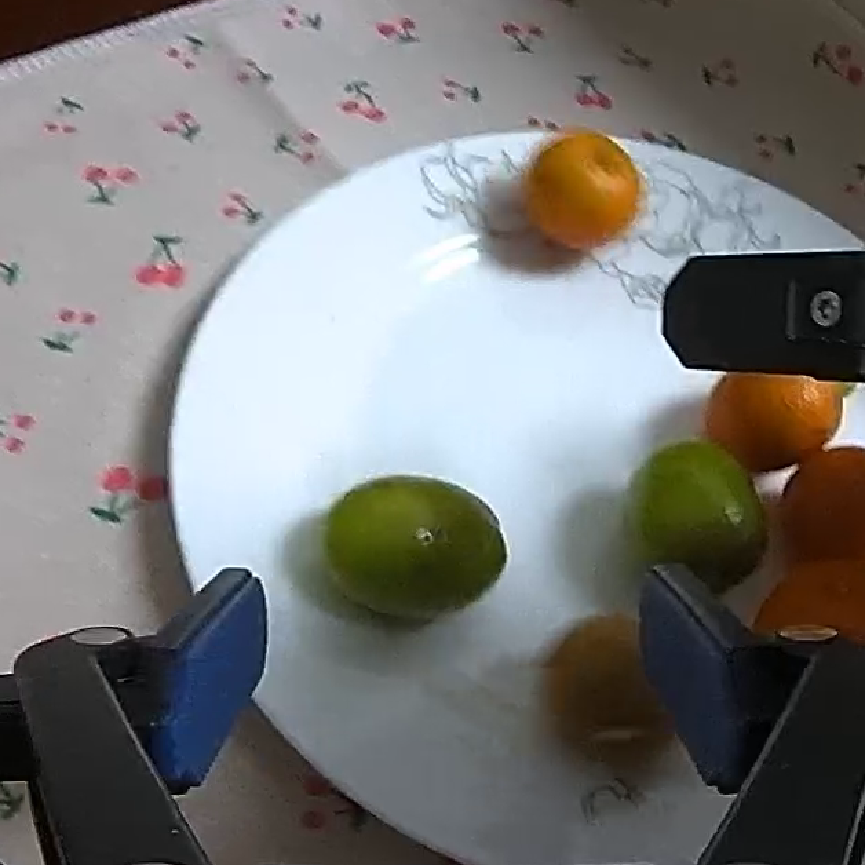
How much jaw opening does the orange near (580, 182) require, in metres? 0.03 metres.
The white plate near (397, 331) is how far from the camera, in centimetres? 25 centimetres.
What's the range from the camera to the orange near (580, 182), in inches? 10 inches.
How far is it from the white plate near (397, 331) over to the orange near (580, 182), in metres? 0.06 metres.
